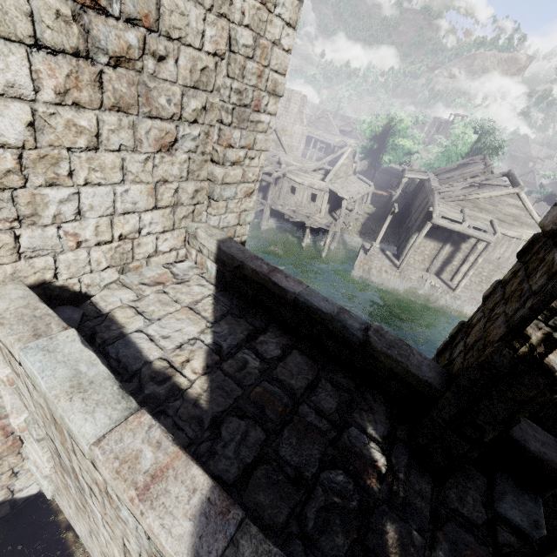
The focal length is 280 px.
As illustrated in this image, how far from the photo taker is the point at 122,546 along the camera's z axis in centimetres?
292

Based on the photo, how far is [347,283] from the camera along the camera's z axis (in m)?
22.8

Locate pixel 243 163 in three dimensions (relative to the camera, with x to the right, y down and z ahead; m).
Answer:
(-0.70, -2.28, 5.50)

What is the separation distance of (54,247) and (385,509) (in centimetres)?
523

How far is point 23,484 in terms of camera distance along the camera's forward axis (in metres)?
5.61

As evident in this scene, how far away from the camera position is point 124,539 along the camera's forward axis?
2717 mm

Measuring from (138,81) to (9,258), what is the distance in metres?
2.80

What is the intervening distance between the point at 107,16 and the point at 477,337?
5.89 metres

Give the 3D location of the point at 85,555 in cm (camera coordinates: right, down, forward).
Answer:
(-383, 550, 553)

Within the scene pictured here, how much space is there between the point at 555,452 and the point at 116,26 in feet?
23.6

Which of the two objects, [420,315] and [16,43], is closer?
[16,43]

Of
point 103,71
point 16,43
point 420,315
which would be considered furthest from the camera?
point 420,315

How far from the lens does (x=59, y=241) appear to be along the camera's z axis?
12.7 feet

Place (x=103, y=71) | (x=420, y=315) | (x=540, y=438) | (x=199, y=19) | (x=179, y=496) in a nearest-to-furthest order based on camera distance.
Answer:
(x=179, y=496)
(x=103, y=71)
(x=540, y=438)
(x=199, y=19)
(x=420, y=315)

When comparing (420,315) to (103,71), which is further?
(420,315)

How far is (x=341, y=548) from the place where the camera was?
103 inches

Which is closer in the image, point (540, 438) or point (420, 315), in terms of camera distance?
point (540, 438)

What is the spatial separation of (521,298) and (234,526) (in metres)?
3.61

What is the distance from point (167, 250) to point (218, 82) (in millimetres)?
3049

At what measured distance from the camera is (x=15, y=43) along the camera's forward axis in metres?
2.65

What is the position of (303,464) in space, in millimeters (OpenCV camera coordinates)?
(281, 2103, 3152)

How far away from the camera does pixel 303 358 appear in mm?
4484

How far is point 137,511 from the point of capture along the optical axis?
75.9 inches
